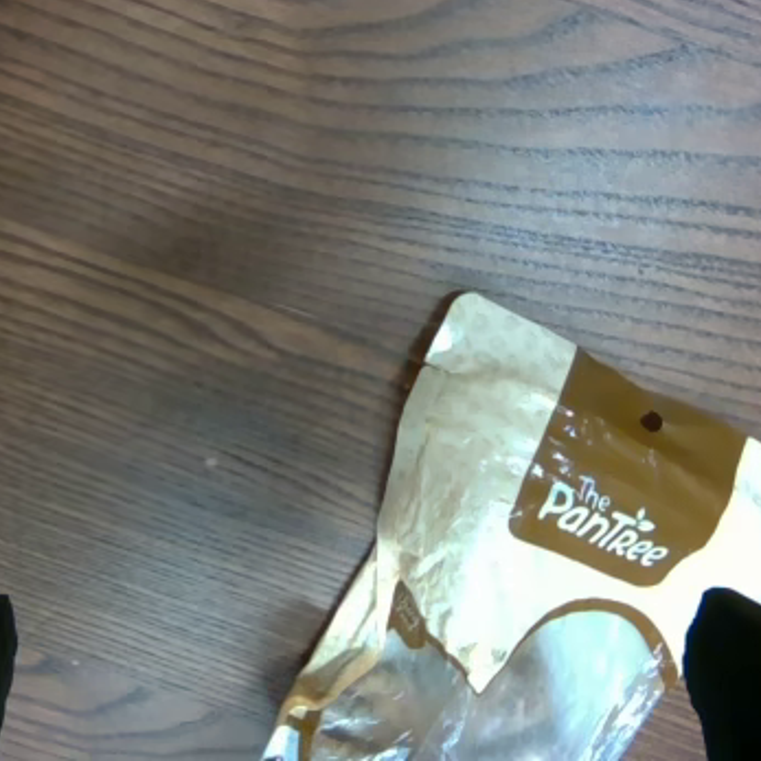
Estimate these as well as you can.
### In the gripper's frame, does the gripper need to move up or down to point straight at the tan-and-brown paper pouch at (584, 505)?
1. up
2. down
2

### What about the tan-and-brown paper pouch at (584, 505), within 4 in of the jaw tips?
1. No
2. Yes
1

